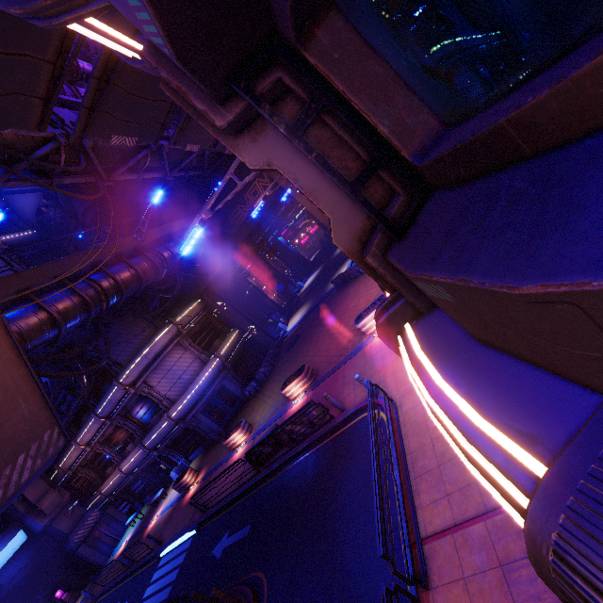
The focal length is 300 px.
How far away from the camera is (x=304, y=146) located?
2072 millimetres

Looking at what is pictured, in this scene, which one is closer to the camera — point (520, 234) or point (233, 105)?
point (520, 234)

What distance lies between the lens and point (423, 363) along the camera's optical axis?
2205 millimetres

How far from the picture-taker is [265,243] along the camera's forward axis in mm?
31078

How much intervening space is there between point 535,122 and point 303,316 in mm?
29342

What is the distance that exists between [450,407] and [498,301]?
0.88 m

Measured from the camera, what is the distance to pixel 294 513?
418 inches

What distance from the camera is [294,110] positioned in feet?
8.30

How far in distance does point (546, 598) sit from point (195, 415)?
954 inches

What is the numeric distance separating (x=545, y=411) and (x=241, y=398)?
87.7ft

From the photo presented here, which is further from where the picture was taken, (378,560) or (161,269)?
(161,269)

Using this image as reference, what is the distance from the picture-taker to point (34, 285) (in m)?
11.5

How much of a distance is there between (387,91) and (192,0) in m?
1.11

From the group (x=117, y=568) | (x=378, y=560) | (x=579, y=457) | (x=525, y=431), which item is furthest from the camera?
(x=117, y=568)

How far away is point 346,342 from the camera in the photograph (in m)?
16.8

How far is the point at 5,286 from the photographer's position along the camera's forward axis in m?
10.6

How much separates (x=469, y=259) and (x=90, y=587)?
1570 inches

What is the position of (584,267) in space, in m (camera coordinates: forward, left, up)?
(0.82, -0.77, 0.09)

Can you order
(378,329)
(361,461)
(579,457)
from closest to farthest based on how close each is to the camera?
(579,457) → (378,329) → (361,461)

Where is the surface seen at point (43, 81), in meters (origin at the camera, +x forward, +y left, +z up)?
(6.98, 5.97, 5.09)

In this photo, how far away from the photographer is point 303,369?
55.6 ft

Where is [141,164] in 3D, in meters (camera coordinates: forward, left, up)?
(15.22, 8.06, 6.92)

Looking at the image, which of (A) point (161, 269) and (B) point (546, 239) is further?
(A) point (161, 269)
